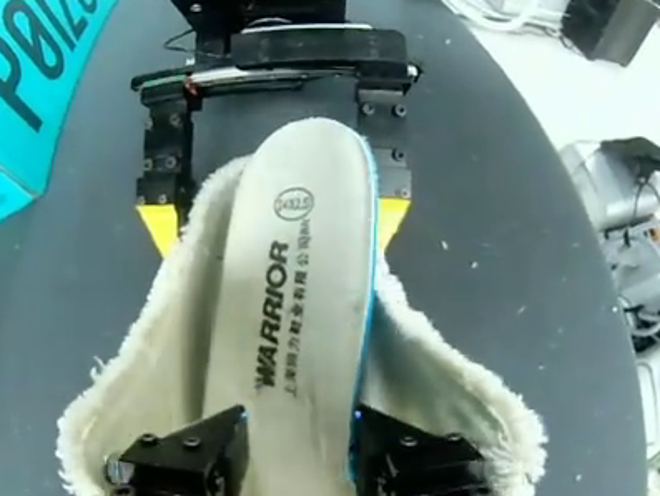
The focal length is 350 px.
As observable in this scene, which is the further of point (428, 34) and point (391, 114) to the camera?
point (428, 34)

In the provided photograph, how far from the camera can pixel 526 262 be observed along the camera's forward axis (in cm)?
17.5

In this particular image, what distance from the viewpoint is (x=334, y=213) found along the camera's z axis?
0.391ft

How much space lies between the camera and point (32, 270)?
0.174 metres

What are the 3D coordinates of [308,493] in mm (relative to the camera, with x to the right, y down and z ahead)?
(-5, 74, 88)

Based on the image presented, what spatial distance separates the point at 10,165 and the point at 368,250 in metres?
0.250

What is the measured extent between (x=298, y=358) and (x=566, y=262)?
0.170 metres

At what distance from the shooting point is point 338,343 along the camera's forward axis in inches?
4.01

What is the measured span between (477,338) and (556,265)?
0.070m

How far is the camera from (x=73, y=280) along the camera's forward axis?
171 millimetres

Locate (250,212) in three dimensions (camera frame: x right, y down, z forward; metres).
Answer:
(-0.030, -0.014, 0.133)

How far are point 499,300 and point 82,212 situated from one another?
255 millimetres

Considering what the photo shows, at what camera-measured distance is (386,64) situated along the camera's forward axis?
5.33 inches

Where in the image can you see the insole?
(293, 293)

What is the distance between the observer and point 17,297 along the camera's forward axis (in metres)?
0.166

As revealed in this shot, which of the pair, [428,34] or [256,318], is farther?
[428,34]

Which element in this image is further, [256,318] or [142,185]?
[142,185]

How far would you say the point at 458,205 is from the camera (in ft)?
0.612
